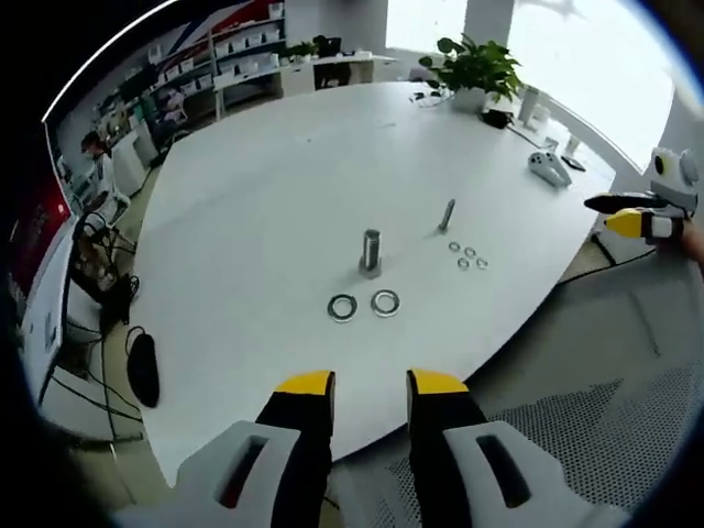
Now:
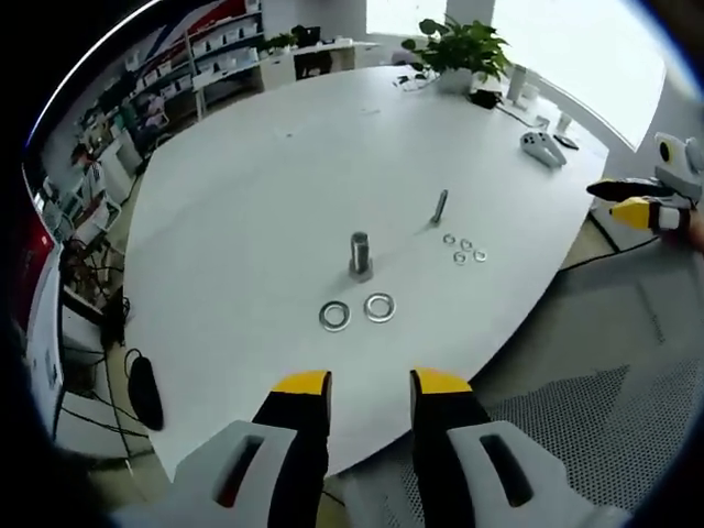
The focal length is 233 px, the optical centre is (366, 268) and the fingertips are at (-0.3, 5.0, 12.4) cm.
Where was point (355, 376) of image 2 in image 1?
[359, 369]
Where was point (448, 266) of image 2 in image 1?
[452, 271]
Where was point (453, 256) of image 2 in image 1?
[457, 262]
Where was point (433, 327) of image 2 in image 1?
[435, 326]
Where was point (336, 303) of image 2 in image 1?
[345, 296]
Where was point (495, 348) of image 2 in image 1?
[492, 350]
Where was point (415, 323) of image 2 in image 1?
[418, 321]
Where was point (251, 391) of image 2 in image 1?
[254, 375]
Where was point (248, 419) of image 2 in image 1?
[251, 419]
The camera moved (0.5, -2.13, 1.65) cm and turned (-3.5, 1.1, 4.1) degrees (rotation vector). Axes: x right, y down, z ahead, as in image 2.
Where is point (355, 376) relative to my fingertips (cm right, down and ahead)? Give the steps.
In image 1: (359, 369)
Lens distortion: too large to triangulate
Depth by eye: about 23.0 cm
Right of the camera: about -1.1 cm
Down from the camera: about 11.6 cm
From the fingertips = (right, down, depth) - fingertips = (-1.1, 11.6, 23.0) - (-0.3, 5.0, 12.4) = (-0.8, 6.6, 10.6) cm
Is that point where the fingertips would close? no
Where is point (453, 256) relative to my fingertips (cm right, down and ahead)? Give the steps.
In image 1: (457, 262)
Lens distortion: small
Without the rotation = (457, 262) rotated by (3.5, -1.1, -4.1) degrees = (451, 241)
Parallax in y = 241 - 256 = -15 px
Pixels from centre = 241 - 268 = -27 px
Depth = (focal length * move down - pixels from centre * move ahead) / parallax = (233 * (-2.13) - (-27) * 1.65) / (-15) = (-496.29 - (-44.55)) / (-15) = -451.74 / (-15) = 30.1 cm
Right of the camera: about 11.9 cm
Down from the camera: about -1.5 cm
From the fingertips = (right, down, depth) - fingertips = (11.9, -1.5, 30.1) - (-0.3, 5.0, 12.4) = (12.2, -6.5, 17.7) cm
Is that point where the fingertips would close? no
